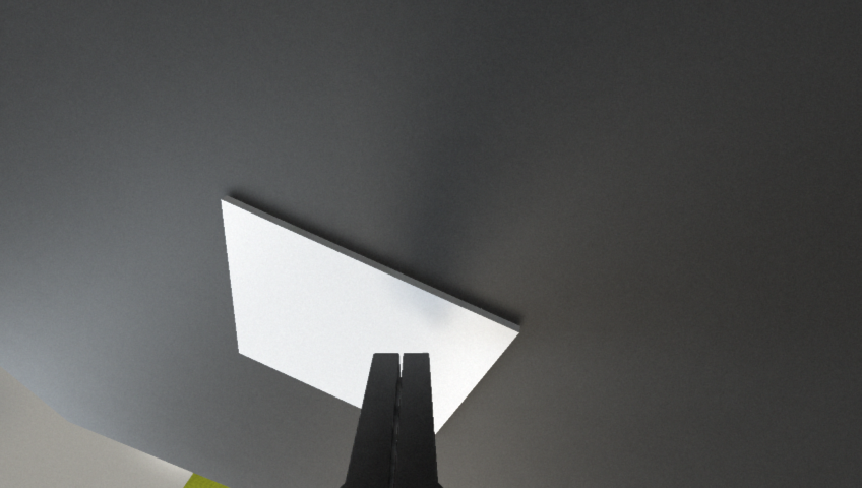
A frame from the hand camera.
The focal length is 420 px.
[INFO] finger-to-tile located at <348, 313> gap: 2.8 centimetres
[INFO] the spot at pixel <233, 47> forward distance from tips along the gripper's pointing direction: 0.5 centimetres
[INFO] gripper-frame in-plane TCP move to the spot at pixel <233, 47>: left 3.6 centimetres; up 9.8 centimetres
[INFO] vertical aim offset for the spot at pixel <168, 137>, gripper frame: up 7.3 centimetres
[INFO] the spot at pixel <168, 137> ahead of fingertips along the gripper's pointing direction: 2.1 centimetres
